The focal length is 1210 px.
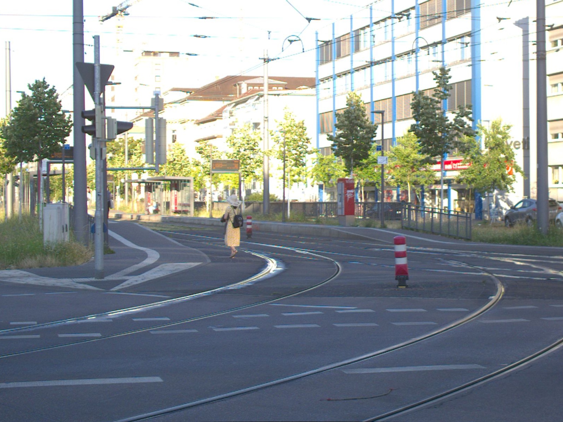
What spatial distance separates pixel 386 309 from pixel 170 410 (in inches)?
284

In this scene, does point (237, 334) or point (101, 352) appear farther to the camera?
point (237, 334)

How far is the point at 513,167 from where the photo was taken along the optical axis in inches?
2791

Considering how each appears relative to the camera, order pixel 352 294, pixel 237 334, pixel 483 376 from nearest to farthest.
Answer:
pixel 483 376
pixel 237 334
pixel 352 294

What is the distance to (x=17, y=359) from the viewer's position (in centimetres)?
1161

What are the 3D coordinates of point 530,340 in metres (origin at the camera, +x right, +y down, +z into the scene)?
(2.58, 1.33, 12.48)

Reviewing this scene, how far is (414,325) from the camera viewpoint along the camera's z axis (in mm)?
13898

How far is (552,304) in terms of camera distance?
16.3 meters

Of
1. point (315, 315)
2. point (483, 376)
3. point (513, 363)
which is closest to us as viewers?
point (483, 376)

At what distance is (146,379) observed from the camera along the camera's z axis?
10.1 meters

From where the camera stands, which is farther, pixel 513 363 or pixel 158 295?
pixel 158 295

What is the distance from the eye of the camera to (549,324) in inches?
549

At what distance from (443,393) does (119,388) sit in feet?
8.40

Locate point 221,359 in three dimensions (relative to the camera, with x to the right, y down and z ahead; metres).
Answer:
(-0.56, 1.38, 11.26)

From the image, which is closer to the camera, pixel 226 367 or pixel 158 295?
pixel 226 367

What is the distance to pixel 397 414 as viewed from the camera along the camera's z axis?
8.54 metres

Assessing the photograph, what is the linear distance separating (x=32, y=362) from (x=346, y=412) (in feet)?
13.0

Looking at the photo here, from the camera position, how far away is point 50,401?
9086 mm

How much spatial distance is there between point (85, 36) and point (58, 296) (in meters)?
16.1

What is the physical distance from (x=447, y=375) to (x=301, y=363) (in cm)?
156

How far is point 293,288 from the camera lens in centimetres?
1959

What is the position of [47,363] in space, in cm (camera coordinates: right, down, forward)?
(-218, 141, 1124)

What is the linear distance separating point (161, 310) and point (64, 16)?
1149cm
